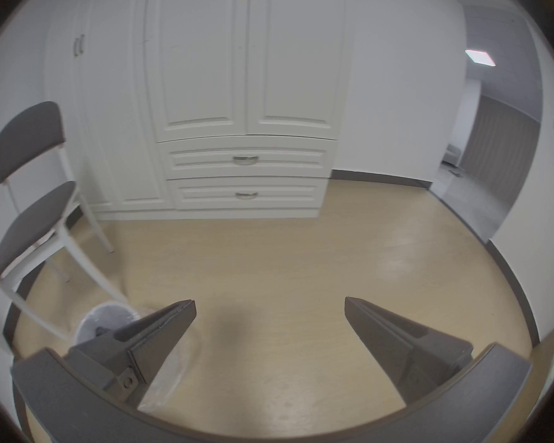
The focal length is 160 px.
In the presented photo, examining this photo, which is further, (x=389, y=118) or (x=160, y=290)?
(x=389, y=118)

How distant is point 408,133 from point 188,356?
2.065 metres

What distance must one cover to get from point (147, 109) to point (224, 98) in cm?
33.2

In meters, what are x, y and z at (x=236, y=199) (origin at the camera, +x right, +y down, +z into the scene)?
(-0.201, -0.109, 0.800)

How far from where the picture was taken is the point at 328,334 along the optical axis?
46.9cm

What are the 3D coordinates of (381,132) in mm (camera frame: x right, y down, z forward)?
(895, -742, 1142)

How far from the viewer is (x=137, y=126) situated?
491 millimetres

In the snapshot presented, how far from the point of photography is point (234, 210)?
2.776 ft

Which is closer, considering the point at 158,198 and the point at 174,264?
the point at 174,264

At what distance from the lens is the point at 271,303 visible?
0.546 meters

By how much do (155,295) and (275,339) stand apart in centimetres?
47.7

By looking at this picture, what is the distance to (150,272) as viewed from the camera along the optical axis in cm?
57.1

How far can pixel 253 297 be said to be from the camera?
1.829 ft

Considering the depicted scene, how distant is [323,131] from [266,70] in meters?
0.330

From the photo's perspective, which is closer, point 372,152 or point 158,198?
point 158,198

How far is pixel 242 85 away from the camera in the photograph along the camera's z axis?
0.480 metres

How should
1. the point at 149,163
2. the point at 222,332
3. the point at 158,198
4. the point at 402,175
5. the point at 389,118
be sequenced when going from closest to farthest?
the point at 222,332
the point at 149,163
the point at 158,198
the point at 389,118
the point at 402,175

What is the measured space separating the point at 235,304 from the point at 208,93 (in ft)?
2.572

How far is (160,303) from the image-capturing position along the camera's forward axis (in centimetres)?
48.4

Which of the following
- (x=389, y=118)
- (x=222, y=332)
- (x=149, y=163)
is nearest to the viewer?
(x=222, y=332)

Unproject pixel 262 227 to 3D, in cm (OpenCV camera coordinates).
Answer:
(-7.4, 3.3, 85.0)

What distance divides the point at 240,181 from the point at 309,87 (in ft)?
1.616

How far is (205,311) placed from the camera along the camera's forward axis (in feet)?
1.620
